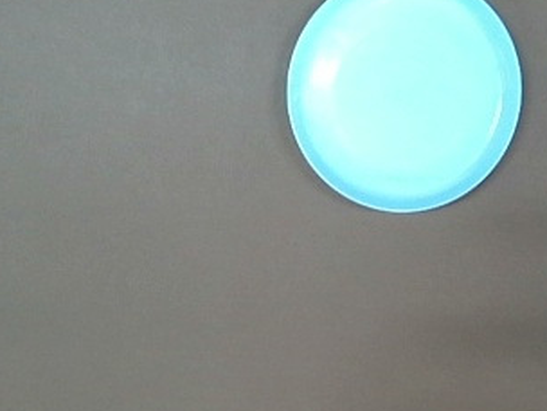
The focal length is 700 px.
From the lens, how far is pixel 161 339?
63.7 cm

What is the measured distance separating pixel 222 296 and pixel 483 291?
0.750ft

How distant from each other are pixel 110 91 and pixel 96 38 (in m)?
0.04

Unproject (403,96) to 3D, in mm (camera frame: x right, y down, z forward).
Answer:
(106, -87, 567)

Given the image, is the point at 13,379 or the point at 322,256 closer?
the point at 322,256

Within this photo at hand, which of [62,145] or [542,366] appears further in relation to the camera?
[62,145]

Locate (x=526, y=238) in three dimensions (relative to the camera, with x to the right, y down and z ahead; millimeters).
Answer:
(214, 27, 571)

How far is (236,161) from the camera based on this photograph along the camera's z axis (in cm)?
60.6

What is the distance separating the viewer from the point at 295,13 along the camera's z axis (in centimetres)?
58.4

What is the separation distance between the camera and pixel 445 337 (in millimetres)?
593

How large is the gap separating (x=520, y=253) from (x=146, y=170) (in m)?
0.33

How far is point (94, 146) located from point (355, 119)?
22.2 cm

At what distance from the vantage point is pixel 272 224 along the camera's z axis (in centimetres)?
60.7

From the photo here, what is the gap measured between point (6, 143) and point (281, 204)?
23.8 cm

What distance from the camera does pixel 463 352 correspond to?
0.59 metres

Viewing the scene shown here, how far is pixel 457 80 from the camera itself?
55.8 cm

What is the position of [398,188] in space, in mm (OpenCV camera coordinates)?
(104, -14, 576)

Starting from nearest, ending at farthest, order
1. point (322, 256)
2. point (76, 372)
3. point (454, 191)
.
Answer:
point (454, 191) → point (322, 256) → point (76, 372)

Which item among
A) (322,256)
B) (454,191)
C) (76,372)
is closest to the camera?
(454,191)

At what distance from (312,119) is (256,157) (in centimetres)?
5.9

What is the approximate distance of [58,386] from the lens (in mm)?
659

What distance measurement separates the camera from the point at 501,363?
587 millimetres

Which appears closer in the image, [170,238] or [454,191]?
[454,191]
